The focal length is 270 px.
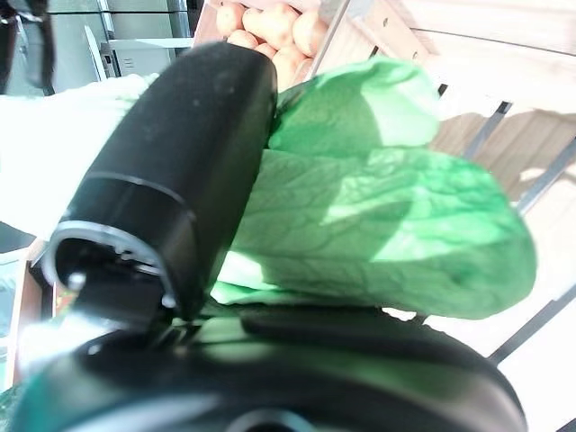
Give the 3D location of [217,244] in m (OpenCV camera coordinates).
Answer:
(-0.011, 0.006, 0.061)

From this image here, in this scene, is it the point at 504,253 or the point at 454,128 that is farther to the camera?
the point at 454,128

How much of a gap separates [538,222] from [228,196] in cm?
32.8

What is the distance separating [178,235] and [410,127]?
0.260ft

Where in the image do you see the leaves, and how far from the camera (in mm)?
(378, 225), 69 mm

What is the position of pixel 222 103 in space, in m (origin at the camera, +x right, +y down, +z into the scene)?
(-0.011, -0.029, 0.069)

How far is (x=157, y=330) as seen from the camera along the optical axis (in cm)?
5.1

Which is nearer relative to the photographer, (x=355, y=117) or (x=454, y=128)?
(x=355, y=117)

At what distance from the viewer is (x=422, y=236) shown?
66mm

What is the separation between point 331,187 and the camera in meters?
0.073

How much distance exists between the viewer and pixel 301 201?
0.073 meters

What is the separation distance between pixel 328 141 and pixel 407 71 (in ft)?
0.113

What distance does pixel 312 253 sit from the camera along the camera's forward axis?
7.1 centimetres

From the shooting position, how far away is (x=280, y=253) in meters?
0.072

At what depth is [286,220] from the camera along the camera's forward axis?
0.072 metres

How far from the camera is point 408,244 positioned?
6.7 cm

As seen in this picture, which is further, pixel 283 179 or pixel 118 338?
pixel 283 179

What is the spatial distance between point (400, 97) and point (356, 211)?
0.146 feet
